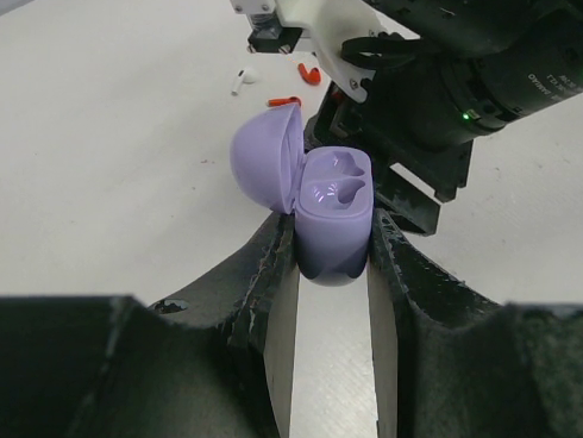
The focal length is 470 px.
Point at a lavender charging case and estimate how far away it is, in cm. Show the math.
Pixel: (324, 187)
Edge pixels: (262, 114), (366, 257)
Span in pixels = sqrt((366 - 262)**2 + (257 - 114)**2) = 177 px
Real span ~ 4.7 cm
Depth = focal length * real span / span in pixels = 470 * 4.7 / 177 = 12.5 cm
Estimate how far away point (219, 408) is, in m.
0.061
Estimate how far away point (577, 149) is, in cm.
45.2
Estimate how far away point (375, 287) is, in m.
0.110
